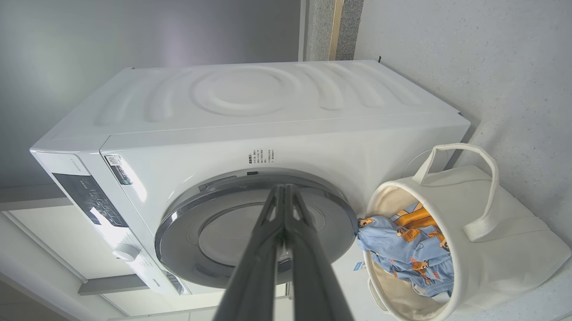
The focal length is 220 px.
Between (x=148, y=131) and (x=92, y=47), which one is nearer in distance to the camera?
(x=148, y=131)

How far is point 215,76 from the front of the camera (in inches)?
23.54

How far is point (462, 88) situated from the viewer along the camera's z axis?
0.496m

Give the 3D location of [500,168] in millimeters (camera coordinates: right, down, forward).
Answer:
(429, 17, 430)

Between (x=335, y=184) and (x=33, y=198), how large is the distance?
1695mm

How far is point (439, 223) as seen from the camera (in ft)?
1.049

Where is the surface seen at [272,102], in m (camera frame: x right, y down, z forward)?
(-0.031, -0.128, 0.485)

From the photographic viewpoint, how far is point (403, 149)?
0.456 metres

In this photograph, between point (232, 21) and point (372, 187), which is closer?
point (372, 187)

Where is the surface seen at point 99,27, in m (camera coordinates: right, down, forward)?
(-0.904, -0.647, 1.016)

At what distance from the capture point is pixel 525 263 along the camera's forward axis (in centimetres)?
30.4

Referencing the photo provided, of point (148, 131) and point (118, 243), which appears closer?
point (148, 131)

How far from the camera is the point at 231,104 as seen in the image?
0.470m

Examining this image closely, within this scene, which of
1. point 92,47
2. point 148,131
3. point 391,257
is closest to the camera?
point 148,131

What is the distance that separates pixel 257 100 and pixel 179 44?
0.946 m

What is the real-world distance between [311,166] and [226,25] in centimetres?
106.1

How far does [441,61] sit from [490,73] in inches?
5.28

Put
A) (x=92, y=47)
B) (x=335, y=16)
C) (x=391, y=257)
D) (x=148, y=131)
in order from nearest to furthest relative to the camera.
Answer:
(x=148, y=131), (x=391, y=257), (x=335, y=16), (x=92, y=47)

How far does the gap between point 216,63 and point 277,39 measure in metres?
0.365

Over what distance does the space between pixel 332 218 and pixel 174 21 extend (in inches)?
47.41

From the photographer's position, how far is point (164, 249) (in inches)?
18.14

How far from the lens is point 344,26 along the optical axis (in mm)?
889

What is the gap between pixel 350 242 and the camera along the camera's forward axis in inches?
22.89
